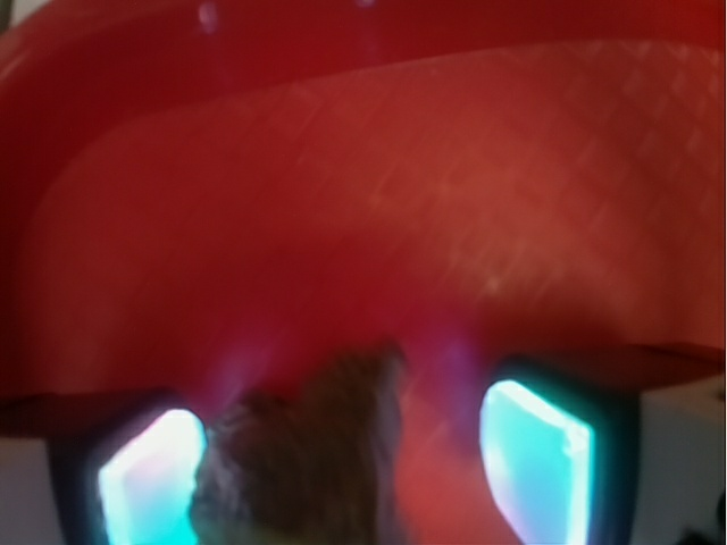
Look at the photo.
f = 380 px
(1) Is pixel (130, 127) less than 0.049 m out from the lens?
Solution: No.
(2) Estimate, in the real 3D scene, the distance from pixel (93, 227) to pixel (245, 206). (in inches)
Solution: 1.1 in.
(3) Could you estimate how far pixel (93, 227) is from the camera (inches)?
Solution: 2.7 in.
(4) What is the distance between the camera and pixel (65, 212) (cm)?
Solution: 6.7 cm.
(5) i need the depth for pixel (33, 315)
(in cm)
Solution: 6.7 cm.
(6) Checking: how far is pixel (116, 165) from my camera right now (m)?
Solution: 0.068 m.
